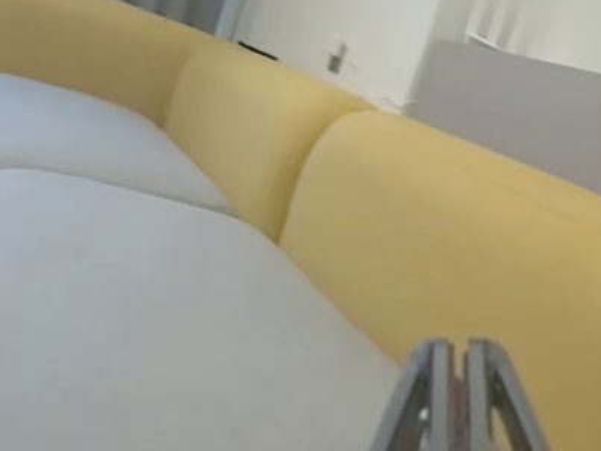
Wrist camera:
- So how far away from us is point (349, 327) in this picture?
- 1147 millimeters
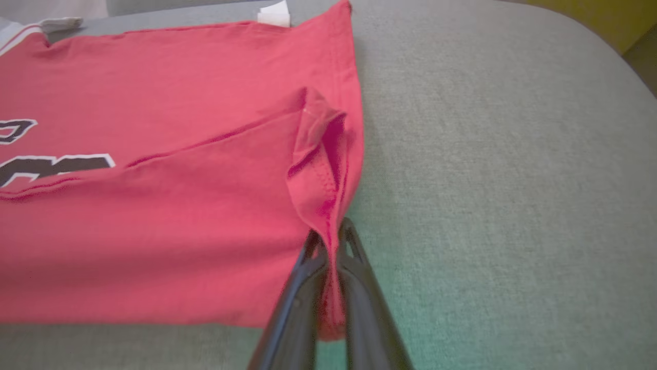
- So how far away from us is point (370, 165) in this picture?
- 154 millimeters
